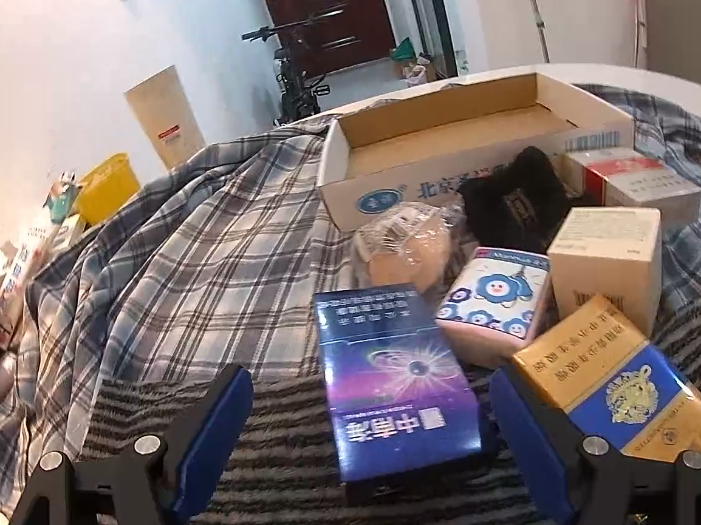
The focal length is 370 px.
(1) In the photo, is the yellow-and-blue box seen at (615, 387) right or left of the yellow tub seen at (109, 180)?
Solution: right
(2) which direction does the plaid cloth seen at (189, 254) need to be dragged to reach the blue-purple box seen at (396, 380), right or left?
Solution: right
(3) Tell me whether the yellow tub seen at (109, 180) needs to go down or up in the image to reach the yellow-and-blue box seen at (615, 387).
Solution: down
